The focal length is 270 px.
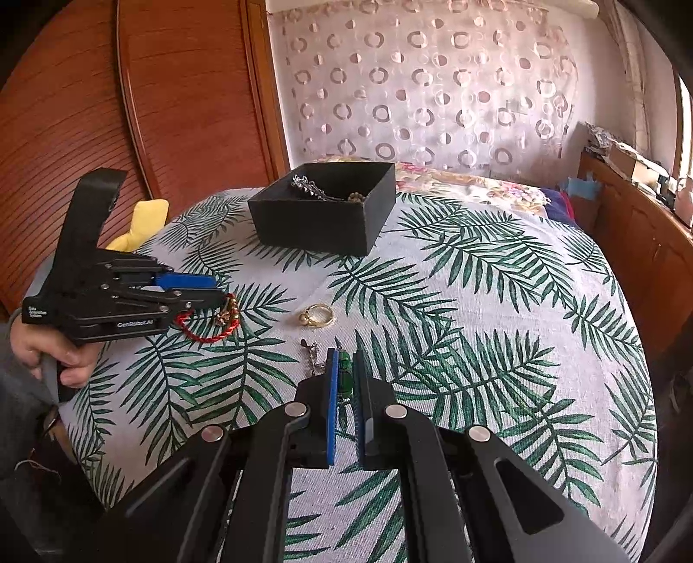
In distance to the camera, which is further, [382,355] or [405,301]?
[405,301]

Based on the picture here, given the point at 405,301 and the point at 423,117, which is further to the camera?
the point at 423,117

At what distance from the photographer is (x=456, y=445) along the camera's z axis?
66 millimetres

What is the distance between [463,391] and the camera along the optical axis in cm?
14.2

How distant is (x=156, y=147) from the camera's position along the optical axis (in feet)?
2.263

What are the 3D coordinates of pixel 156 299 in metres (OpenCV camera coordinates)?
(-0.133, 0.005, 0.154)

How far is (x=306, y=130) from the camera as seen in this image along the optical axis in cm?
200.2

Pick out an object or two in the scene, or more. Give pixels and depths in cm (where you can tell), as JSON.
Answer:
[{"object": "yellow cushion", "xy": [141, 221], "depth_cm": 53.5}, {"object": "ringed curtain", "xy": [433, 87], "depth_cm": 142.0}, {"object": "chain", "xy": [314, 357]}, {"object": "gold ring", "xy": [317, 315]}, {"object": "black box", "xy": [321, 221], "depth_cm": 24.0}, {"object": "wood panel", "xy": [130, 108]}]

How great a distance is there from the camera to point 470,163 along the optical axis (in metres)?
1.709

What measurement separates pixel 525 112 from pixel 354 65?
1.318 meters

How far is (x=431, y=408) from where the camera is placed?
13.8 centimetres

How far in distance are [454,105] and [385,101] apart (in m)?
0.520

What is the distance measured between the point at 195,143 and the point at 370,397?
118.4 cm

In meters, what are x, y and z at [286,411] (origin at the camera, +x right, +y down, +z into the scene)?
(-0.018, 0.037, 0.076)

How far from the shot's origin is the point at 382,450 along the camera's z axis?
67mm

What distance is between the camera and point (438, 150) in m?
1.745

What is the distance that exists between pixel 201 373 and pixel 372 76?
2172 millimetres

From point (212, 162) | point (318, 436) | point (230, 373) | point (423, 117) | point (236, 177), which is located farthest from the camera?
point (423, 117)
